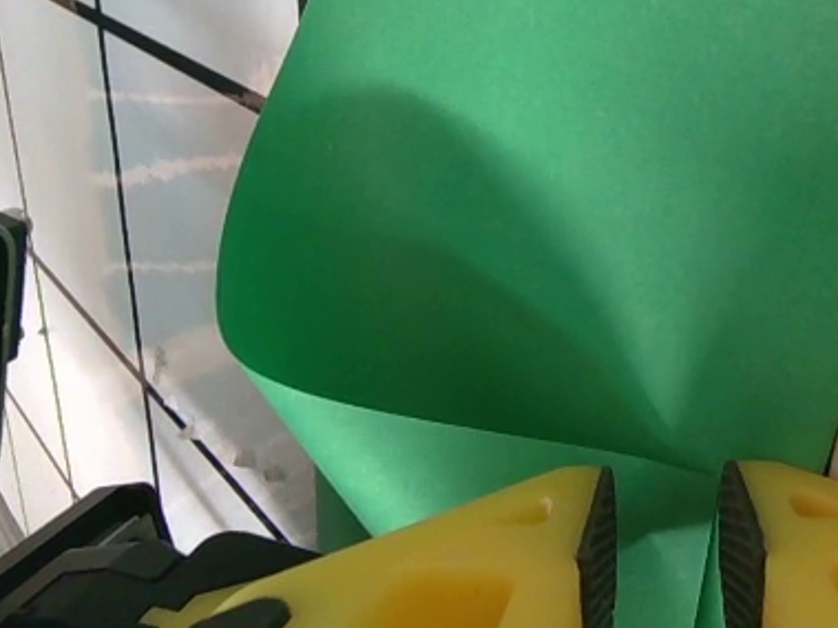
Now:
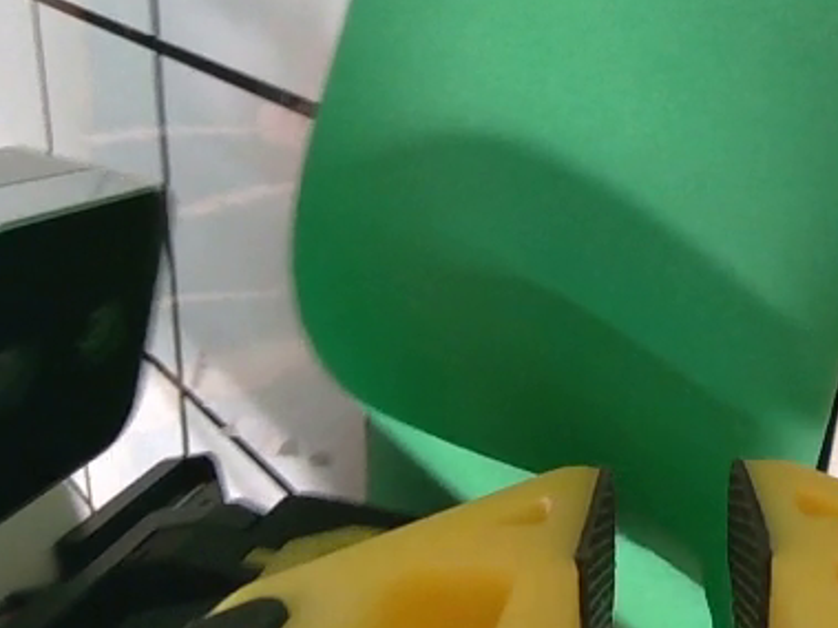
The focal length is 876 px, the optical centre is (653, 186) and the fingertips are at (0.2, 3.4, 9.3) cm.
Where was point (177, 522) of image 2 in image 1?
[85, 567]
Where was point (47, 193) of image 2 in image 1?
out of view
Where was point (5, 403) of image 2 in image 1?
out of view
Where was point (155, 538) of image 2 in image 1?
[56, 586]
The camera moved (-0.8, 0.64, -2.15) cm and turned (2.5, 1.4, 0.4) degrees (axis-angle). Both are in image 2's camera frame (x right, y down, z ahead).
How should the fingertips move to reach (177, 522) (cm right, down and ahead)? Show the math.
In image 1: (85, 567)
Lens distortion: small
Without the rotation = (85, 567) rotated by (-2.5, -1.4, -0.4) degrees = (45, 624)
Parallax in x = 45 - 177 = -132 px
Pixels from centre = 45 - 653 = -608 px
Depth = (focal length * move right - pixels from centre * move ahead) / parallax = (876 * (-0.8) - (-608) * (-2.15)) / (-132) = (-700.8 - 1307.2) / (-132) = -2008 / (-132) = 15.2 cm
Right of the camera ≈ -8.4 cm
Down from the camera ≈ 5.9 cm
From the fingertips = (right, down, depth) - fingertips = (-8.4, 5.9, 15.2) - (0.2, 3.4, 9.3) = (-8.6, 2.5, 5.9) cm
Between the fingers? no
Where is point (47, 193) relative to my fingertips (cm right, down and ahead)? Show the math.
In image 1: out of view, so can't triangulate
Depth ≈ 11.5 cm
Right of the camera = (x - centre x) * depth / focal length = (47 - 653) * 11.5 / 876 = -8.0 cm
Down from the camera = (y - centre y) * depth / focal length = (193 - 186) * 11.5 / 876 = 0.1 cm
From the fingertips = (right, down, depth) - fingertips = (-8.0, 0.1, 11.5) - (0.2, 3.4, 9.3) = (-8.2, -3.3, 2.2) cm
Between the fingers? no
